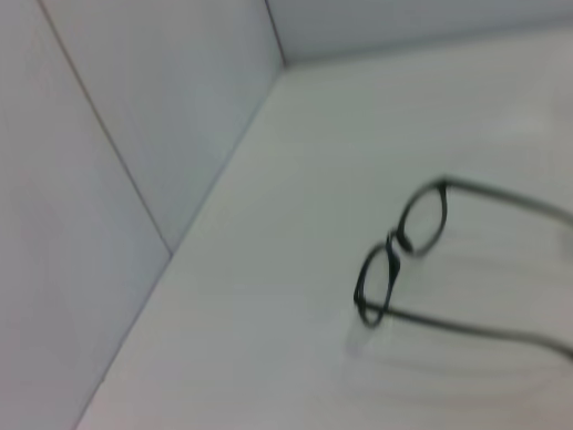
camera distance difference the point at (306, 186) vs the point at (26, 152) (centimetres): 19.8
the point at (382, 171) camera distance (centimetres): 64.8
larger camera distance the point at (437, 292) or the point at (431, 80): point at (431, 80)
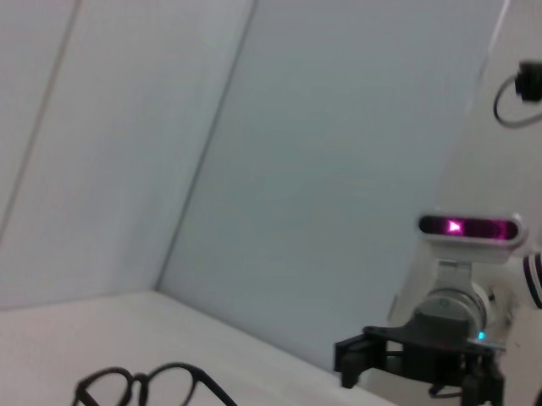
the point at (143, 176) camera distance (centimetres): 77.3
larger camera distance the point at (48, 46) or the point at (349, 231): point at (349, 231)
